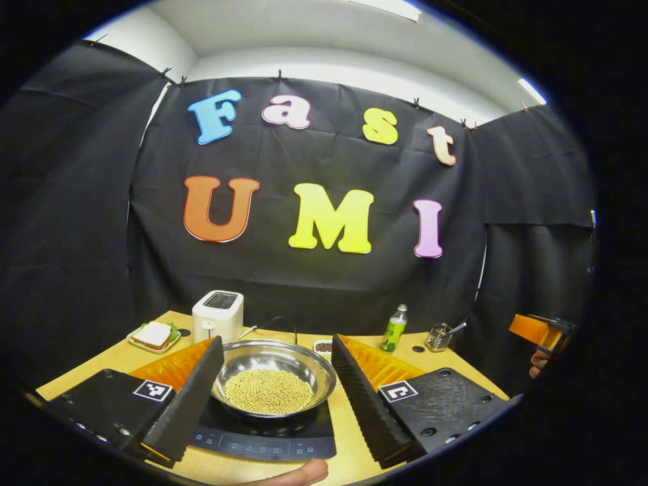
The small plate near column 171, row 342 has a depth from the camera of 0.439 m.
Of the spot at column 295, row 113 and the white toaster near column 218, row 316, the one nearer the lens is the white toaster near column 218, row 316.
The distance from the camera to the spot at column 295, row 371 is 0.419 m.
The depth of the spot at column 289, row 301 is 0.841 m.
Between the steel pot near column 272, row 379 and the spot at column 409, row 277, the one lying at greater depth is the spot at column 409, row 277.
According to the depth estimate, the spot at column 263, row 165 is 0.833 m from the camera.
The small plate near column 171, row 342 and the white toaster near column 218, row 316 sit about 0.197 m from each other.
